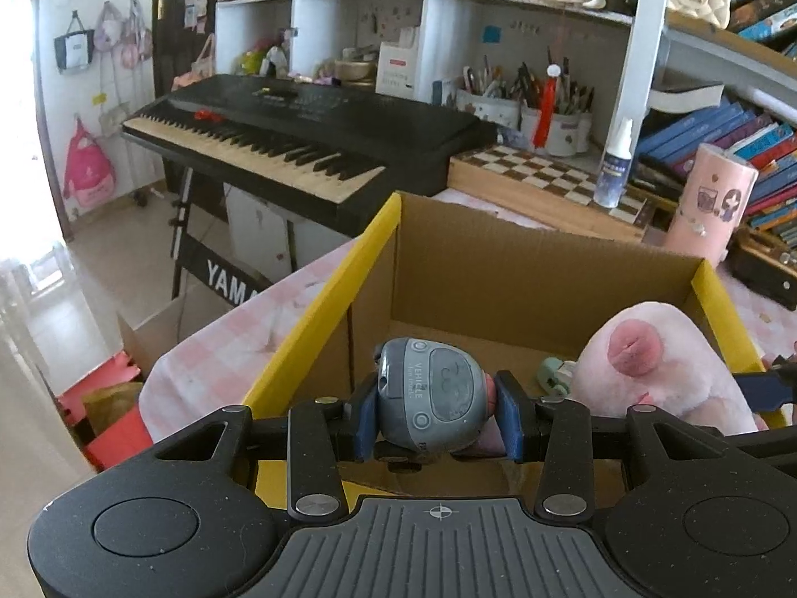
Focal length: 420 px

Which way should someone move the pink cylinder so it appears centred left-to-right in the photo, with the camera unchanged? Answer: left
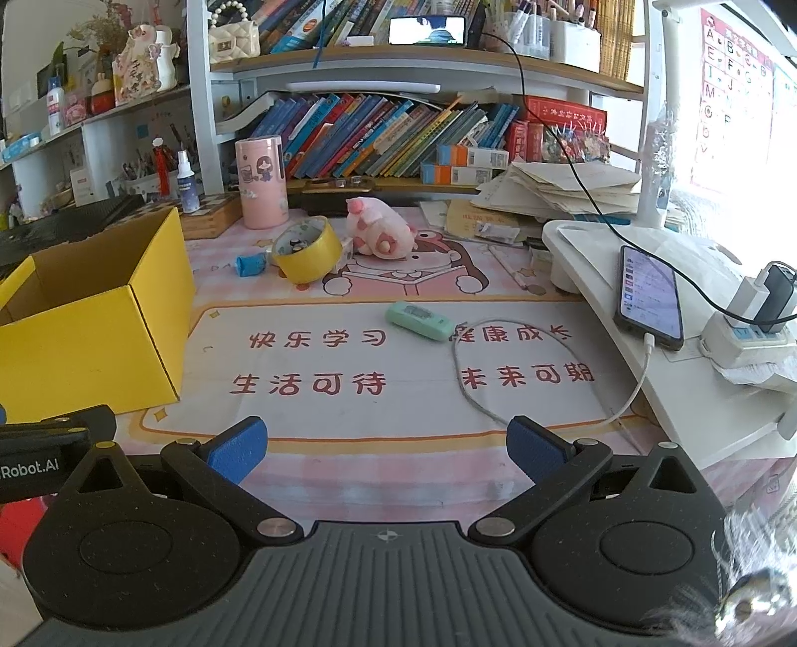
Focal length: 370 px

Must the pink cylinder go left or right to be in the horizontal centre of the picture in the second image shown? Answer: right
